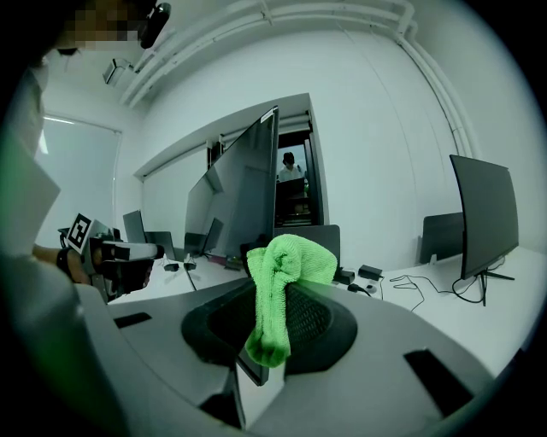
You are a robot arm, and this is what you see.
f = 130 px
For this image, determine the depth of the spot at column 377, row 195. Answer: 53.6 cm.
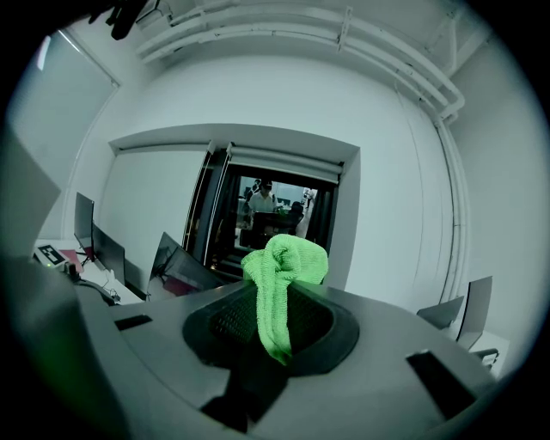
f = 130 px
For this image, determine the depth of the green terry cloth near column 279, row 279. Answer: 9.4 cm.
